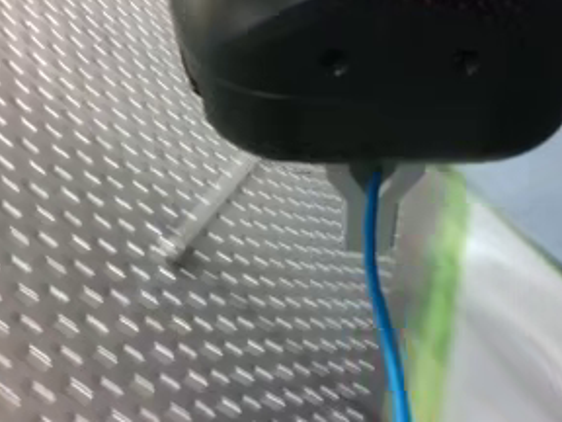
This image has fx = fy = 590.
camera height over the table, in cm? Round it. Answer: It's 22 centimetres up.
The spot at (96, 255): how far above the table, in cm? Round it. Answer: Its height is 0 centimetres.
